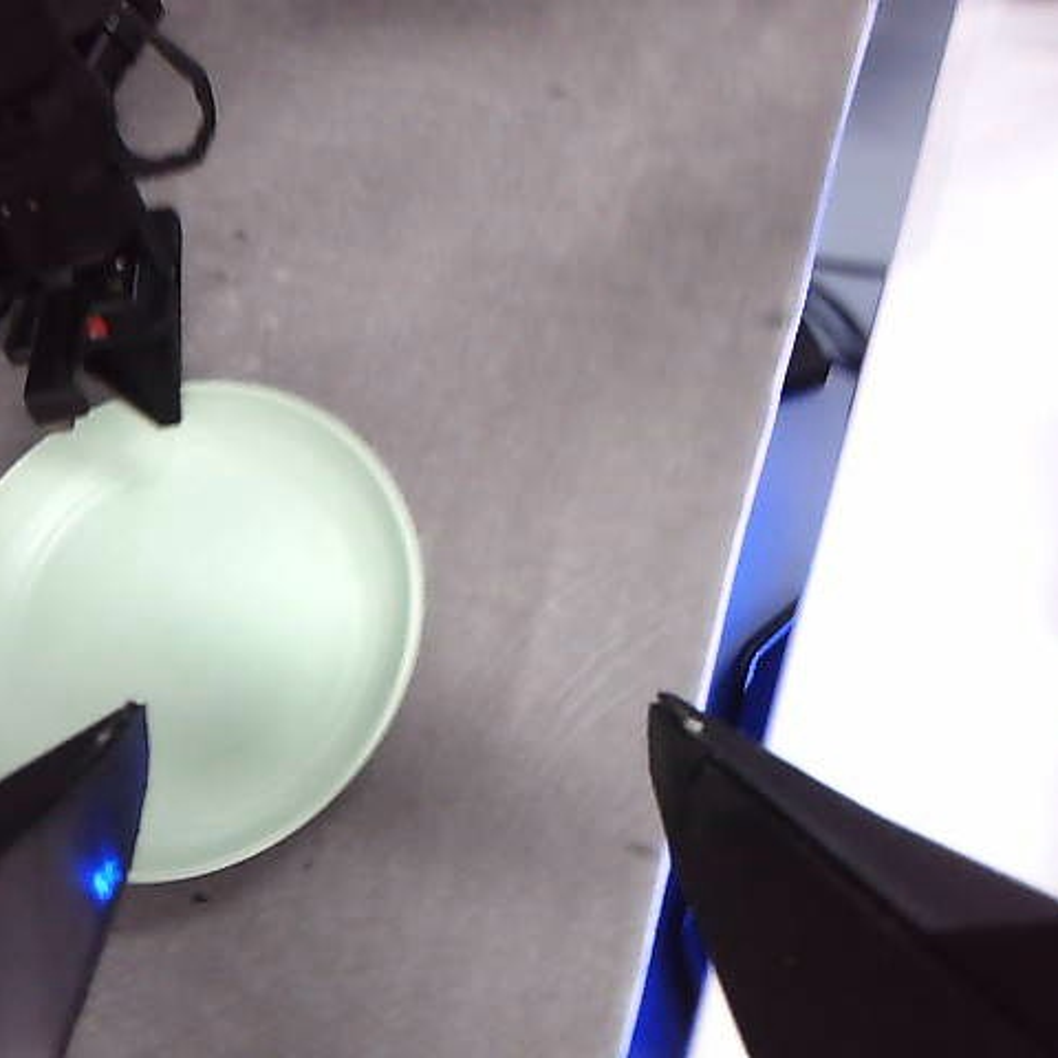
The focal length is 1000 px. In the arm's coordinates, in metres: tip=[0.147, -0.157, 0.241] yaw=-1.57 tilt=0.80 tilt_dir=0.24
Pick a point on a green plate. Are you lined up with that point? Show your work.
Green plate: pixel (175, 616)
Spot straight below the gripper: (572, 876)
Error right in the picture ≈ -0.151 m
Error up in the picture ≈ 0.104 m
Picture right, in the arm's axes = (cos(yaw), sin(yaw)) = (cos(-1.57), sin(-1.57)) = (0.001, -1.000)
Picture up, in the arm's axes = (-sin(yaw), cos(yaw)) = (1.000, 0.001)
Move = error right × picture right + error up × picture up = -0.151 × (0.001, -1.000) + 0.104 × (1.000, 0.001) = (0.104, 0.151) m
Target = tip + move = (0.147, -0.157) + (0.104, 0.151) = (0.251, -0.006) m
Length of the move = √(0.104² + 0.151²) = 0.183 m
Lined up (within 0.02 m)? 0.183 ≥ 0.02, so no
